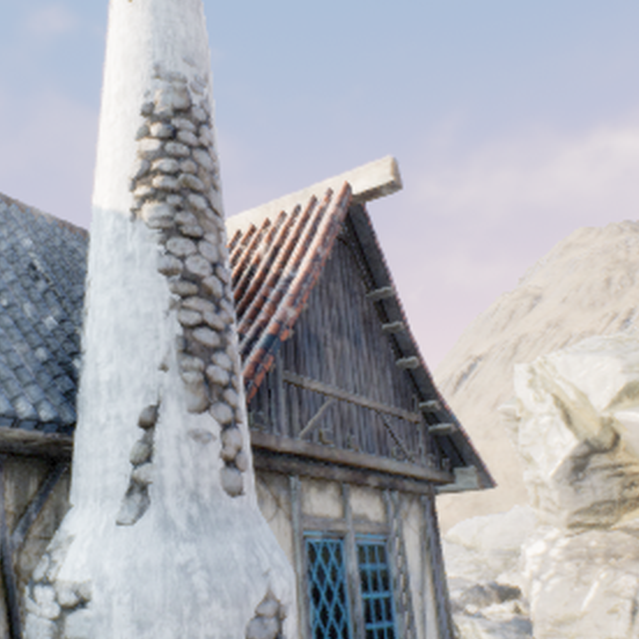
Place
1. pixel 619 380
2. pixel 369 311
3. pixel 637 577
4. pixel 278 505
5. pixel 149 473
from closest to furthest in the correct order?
pixel 149 473 < pixel 278 505 < pixel 369 311 < pixel 637 577 < pixel 619 380

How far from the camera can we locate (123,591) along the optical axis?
3975 millimetres

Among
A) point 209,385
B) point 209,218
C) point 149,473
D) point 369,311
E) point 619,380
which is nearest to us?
point 149,473

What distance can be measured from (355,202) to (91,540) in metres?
4.91

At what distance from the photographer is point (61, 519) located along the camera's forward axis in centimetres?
505

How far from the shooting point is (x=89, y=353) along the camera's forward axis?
16.0 ft

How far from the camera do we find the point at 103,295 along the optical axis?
4933 mm

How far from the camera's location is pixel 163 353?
4707mm

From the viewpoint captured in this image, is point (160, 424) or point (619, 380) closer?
point (160, 424)

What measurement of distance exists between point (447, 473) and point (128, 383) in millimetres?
5260

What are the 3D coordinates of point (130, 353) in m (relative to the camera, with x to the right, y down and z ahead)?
(-1.25, 0.22, 4.70)

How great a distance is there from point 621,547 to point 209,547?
34025 millimetres

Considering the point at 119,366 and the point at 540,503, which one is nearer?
the point at 119,366

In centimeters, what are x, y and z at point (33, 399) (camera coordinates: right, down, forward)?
(-192, 53, 472)

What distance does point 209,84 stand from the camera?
5.89 meters

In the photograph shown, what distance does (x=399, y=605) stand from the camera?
7621mm

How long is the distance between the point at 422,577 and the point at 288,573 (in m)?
3.78

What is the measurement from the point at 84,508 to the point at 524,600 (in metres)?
32.8

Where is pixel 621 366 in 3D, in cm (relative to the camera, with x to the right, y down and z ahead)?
(1300, 197, 3622)

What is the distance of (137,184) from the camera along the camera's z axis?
5152 millimetres

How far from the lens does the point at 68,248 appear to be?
25.9 feet

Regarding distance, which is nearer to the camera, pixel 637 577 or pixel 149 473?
pixel 149 473

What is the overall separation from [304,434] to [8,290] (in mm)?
2821
